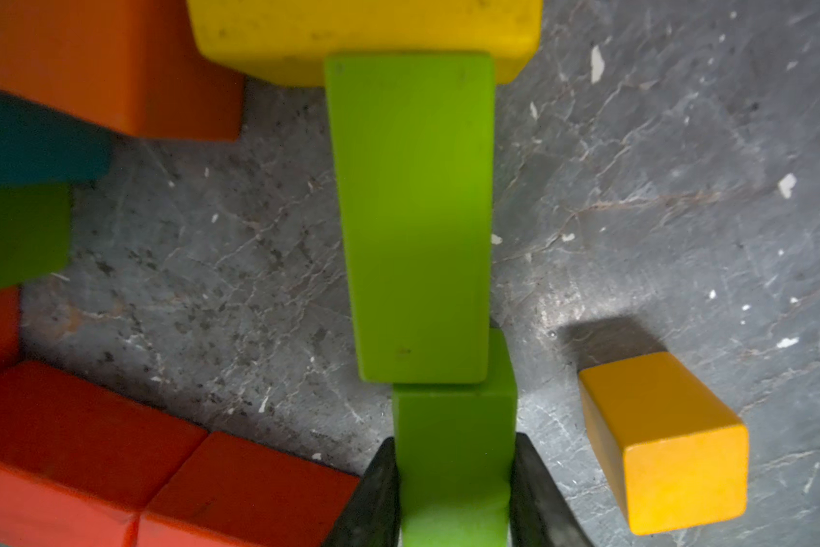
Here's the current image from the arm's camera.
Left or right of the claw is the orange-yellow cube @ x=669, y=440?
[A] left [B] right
B

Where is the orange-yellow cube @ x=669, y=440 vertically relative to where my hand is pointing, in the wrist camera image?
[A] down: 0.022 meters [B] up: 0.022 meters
B

